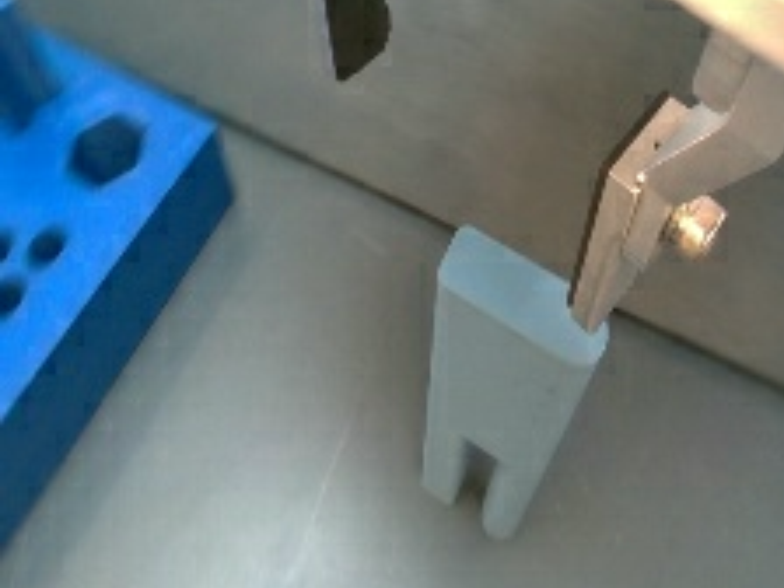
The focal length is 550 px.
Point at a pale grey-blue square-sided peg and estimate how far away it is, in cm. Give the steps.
Location: (512, 365)
Endpoints: (433, 357), (564, 423)
Size in the image = √((564 - 433)² + (423 - 357)²) = 147 px
Physical size ≈ 4.8 cm
Distance = focal length × physical size / size in the image = 550 × 4.8 / 147 = 18.0 cm
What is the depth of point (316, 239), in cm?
35.5
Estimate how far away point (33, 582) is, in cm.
26.0
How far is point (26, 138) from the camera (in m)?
0.31
